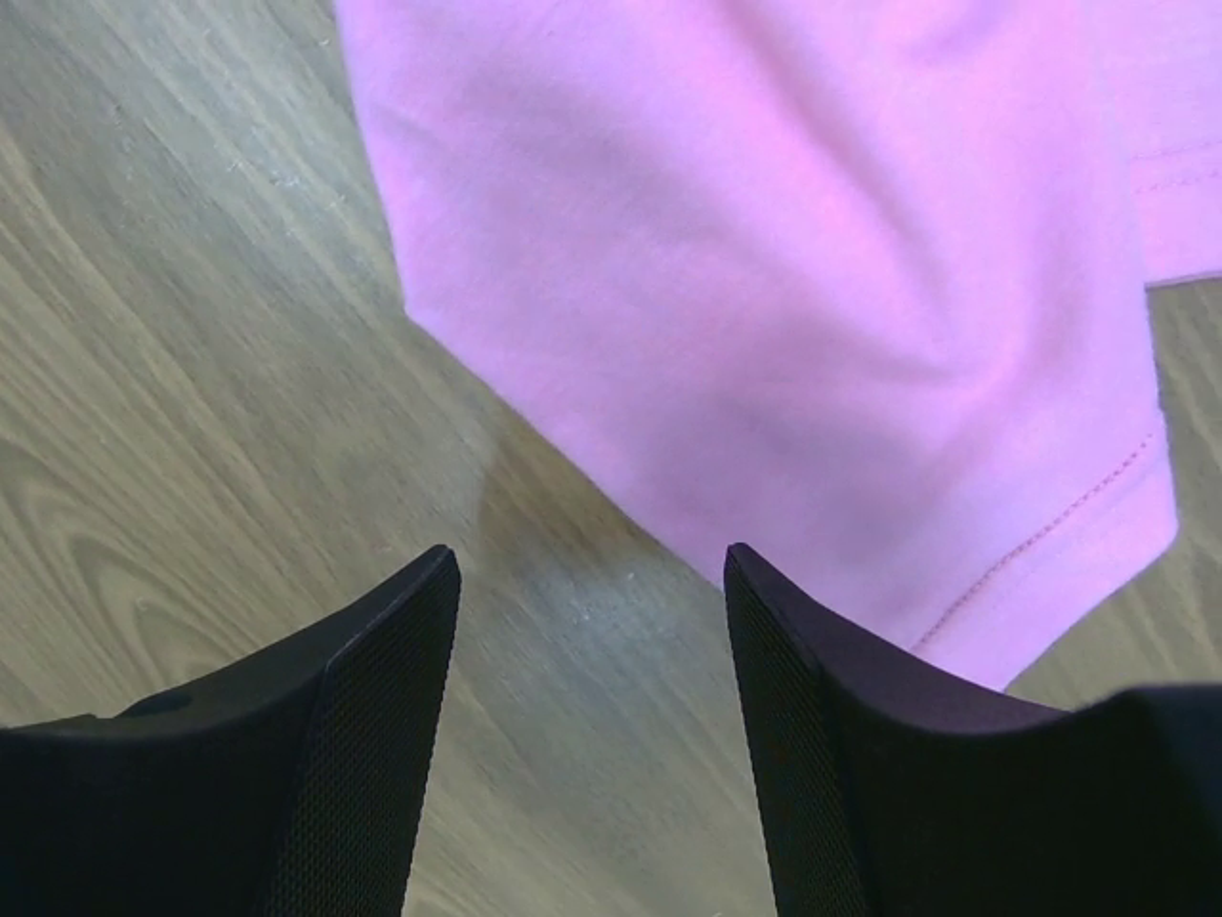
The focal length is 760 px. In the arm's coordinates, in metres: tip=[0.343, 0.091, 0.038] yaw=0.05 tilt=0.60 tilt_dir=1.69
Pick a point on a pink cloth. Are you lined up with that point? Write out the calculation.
Pink cloth: at (795, 258)
Going straight down, the gripper lands at: (594, 534)
Gap right in the image ~ 0.039 m
Gap up in the image ~ 0.057 m
Image right, in the arm's axes = (cos(yaw), sin(yaw)) = (cos(0.05), sin(0.05)) = (0.999, 0.050)
Image up, in the arm's axes = (-sin(yaw), cos(yaw)) = (-0.050, 0.999)
Move = gap right * image right + gap up * image up = 0.039 * (0.999, 0.050) + 0.057 * (-0.050, 0.999) = (0.036, 0.059) m
Target = tip + move = (0.343, 0.091) + (0.036, 0.059) = (0.379, 0.150) m
Distance to move = sqrt(0.036**2 + 0.059**2) = 0.069 m
Lined up (within 0.02 m)? 0.069 >= 0.02, so no
